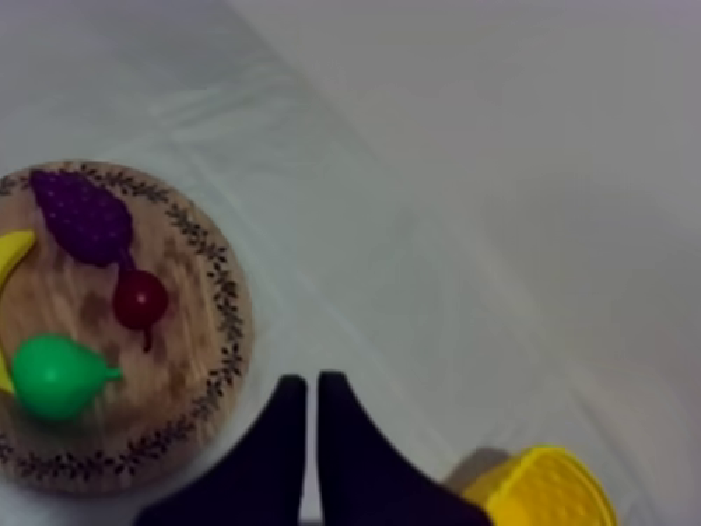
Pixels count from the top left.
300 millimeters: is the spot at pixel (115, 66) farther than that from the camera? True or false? True
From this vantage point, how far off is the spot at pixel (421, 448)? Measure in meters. 0.498 meters
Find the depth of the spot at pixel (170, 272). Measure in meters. 0.469 meters
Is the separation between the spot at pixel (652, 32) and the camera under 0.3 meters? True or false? False
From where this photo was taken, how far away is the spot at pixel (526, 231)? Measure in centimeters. 58.8 centimeters
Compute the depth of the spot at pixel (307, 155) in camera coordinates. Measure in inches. 23.8 inches
